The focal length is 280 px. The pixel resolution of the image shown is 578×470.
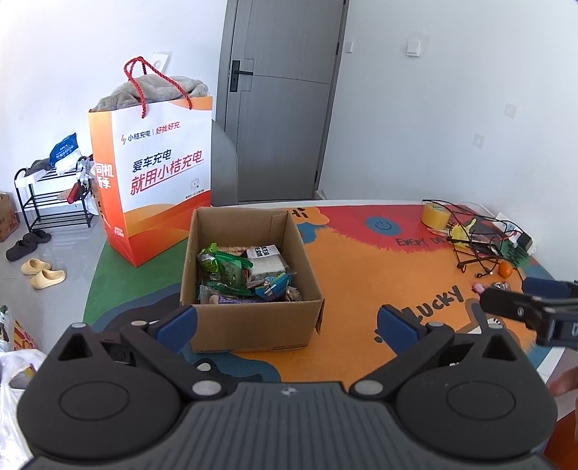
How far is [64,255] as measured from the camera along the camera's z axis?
1.401m

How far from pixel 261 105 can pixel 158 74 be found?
1635mm

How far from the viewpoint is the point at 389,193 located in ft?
4.812

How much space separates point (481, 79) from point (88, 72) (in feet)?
7.298

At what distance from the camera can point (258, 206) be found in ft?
2.189

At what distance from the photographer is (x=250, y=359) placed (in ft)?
1.060

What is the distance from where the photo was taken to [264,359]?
12.81 inches

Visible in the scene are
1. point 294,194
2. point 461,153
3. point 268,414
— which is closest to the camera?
point 268,414

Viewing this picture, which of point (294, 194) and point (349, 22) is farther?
point (294, 194)

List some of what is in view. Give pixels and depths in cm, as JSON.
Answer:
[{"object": "big table", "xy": [365, 260], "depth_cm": 53.4}, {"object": "open cardboard box", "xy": [254, 323], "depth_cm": 28.6}]

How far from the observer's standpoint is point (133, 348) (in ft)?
0.243

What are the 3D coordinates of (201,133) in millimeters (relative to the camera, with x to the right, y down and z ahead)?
(-154, -180, 447)

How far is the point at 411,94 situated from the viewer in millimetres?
1187

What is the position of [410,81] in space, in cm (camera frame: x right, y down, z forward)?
(62.7, -79.6, 116.6)

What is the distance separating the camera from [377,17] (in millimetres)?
1275

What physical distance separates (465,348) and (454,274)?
0.543 meters

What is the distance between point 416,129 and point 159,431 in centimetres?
145.4

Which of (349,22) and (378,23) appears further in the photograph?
(349,22)
